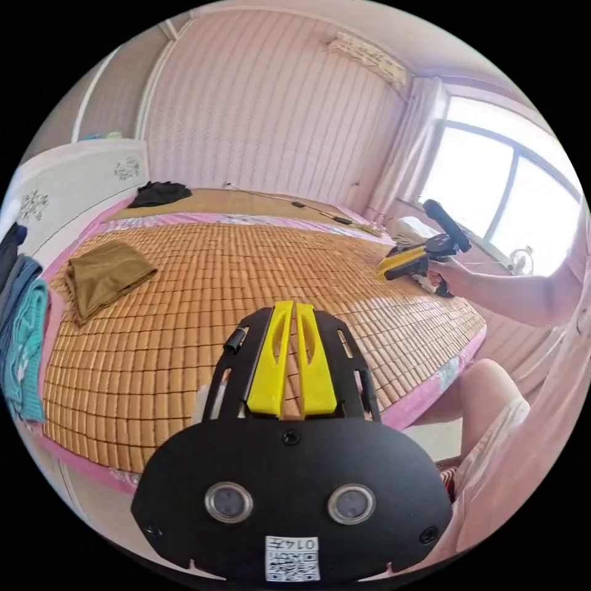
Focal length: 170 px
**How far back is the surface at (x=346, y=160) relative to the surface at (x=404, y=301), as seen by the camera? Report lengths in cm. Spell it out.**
ninety-nine centimetres

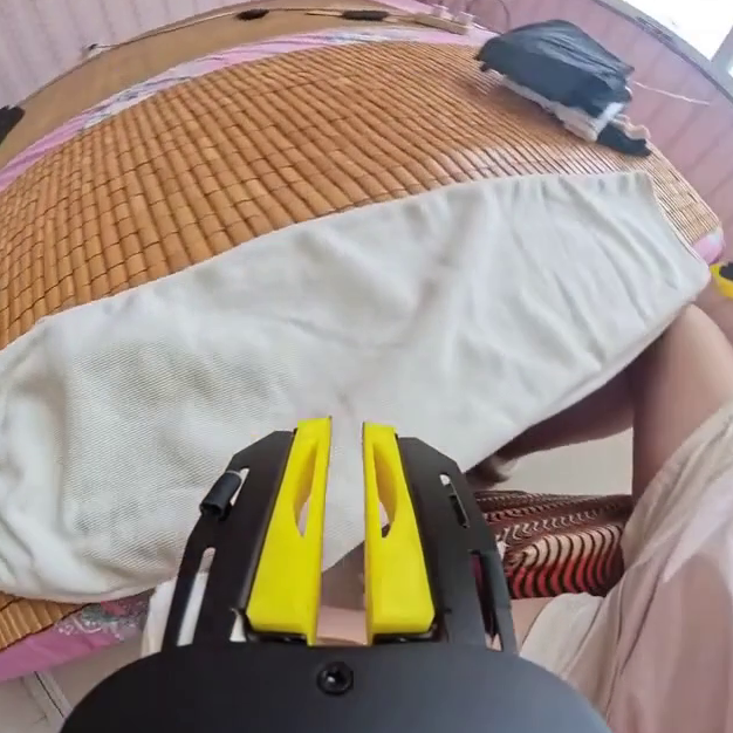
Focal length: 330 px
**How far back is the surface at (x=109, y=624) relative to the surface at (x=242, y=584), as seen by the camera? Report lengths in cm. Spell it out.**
fourteen centimetres

